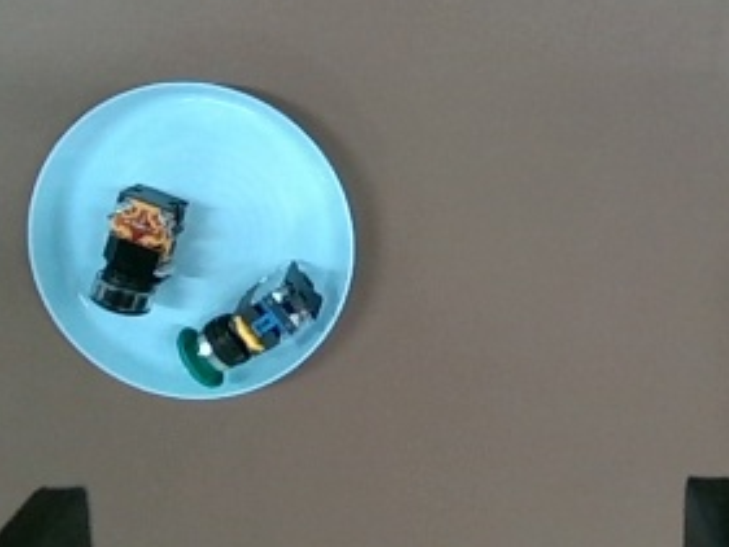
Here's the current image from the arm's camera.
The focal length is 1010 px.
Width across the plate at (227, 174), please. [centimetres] 18.9 centimetres
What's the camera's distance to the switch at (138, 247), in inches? 21.7 inches
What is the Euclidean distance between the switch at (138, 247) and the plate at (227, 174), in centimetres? 6.3 centimetres
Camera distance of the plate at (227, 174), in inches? 22.6 inches
